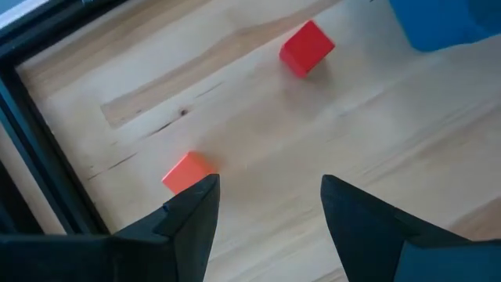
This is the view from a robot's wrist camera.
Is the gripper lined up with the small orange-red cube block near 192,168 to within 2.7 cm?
No
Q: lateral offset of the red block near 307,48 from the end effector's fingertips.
3.2 cm to the right, roughly.
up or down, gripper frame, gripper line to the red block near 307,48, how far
Just 5.8 cm up.
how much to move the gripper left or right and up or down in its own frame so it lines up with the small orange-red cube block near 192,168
It's 5.8 cm to the left and 3.2 cm down.
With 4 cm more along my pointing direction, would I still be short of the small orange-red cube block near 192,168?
Yes
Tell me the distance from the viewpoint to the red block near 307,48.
I'd say 19.5 cm.
